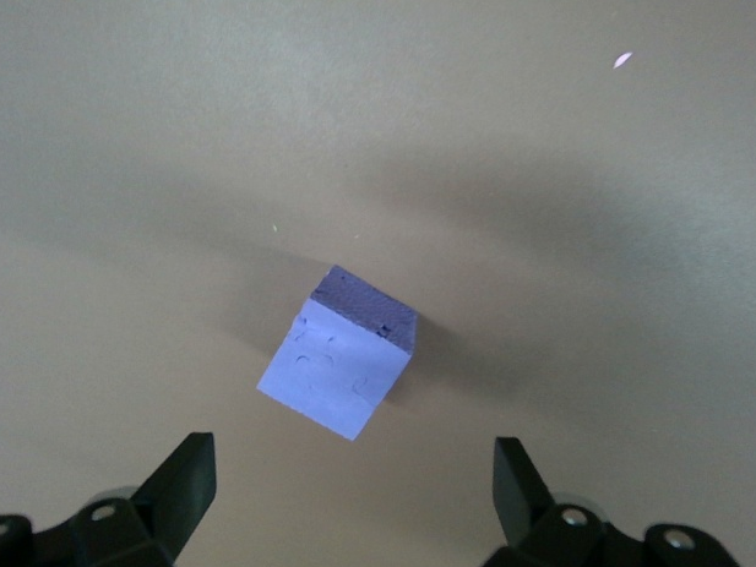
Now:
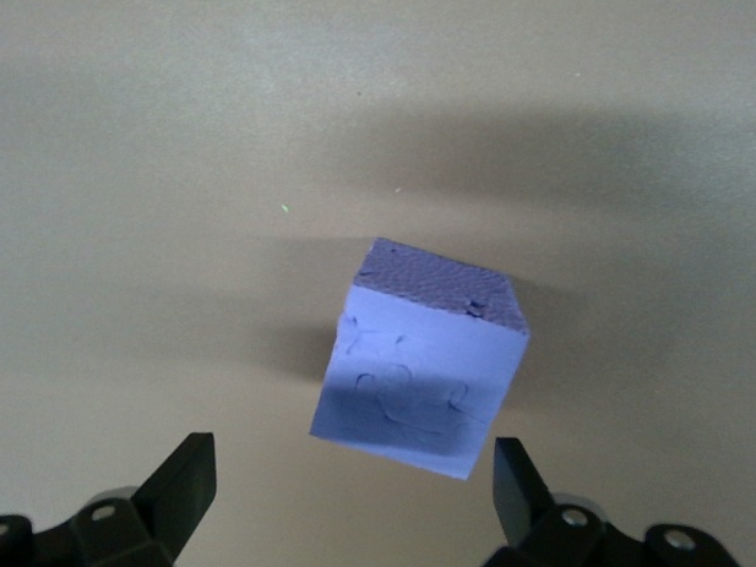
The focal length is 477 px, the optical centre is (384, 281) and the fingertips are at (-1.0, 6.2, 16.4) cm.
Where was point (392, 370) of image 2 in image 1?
[321, 357]
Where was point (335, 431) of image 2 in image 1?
[273, 390]
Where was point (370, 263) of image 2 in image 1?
[324, 284]
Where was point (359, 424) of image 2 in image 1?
[291, 388]
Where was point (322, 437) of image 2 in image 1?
[263, 392]
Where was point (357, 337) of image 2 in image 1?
[304, 331]
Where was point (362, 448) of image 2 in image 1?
[288, 405]
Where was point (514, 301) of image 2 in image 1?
[412, 331]
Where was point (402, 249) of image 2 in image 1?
[349, 277]
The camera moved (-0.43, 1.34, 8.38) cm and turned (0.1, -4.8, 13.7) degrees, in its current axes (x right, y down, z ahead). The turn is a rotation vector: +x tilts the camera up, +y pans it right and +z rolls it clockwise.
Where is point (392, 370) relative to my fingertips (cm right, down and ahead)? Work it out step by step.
Match in image 1: (321, 357)
Lens distortion: small
Corrected for the turn = (321, 357) rotated by (-0.1, 4.8, -13.7) degrees = (381, 365)
Disparity in x = 381 - 392 = -11 px
Pixels from centre = 381 - 384 = -3 px
Depth = (focal length * move right - pixels from centre * move ahead) / disparity = (477 * (-0.43) - (-3) * 8.38) / (-11) = (-205.11 - (-25.14)) / (-11) = -179.97 / (-11) = 16.4 cm
Right of the camera = (x - centre x) * depth / focal length = (392 - 384) * 16.4 / 477 = 0.3 cm
Down from the camera = (y - centre y) * depth / focal length = (370 - 281) * 16.4 / 477 = 3.1 cm
From the fingertips = (right, down, depth) - fingertips = (0.3, 3.1, 16.4) - (-1.0, 6.2, 16.4) = (1.3, -3.1, 0.0) cm
Would closing now pinch that exact spot? no
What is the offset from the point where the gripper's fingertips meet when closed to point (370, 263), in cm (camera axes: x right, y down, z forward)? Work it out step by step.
Match in image 1: (324, 284)
Lens distortion: small
Corrected for the turn = (324, 284) rotated by (-0.1, 4.8, -13.7) degrees = (366, 294)
Disparity in y = 294 - 263 = 31 px
Pixels from centre = 294 - 281 = 13 px
Depth = (focal length * move down - pixels from centre * move ahead) / disparity = (477 * 1.34 - 13 * 8.38) / 31 = (639.18 - 108.94) / 31 = 530.24 / 31 = 17.1 cm
Right of the camera = (x - centre x) * depth / focal length = (370 - 384) * 17.1 / 477 = -0.5 cm
Down from the camera = (y - centre y) * depth / focal length = (263 - 281) * 17.1 / 477 = -0.6 cm
From the fingertips = (right, down, depth) - fingertips = (-0.5, -0.6, 17.1) - (-1.0, 6.2, 16.4) = (0.5, -6.8, 0.7) cm
Would closing now pinch that exact spot? no
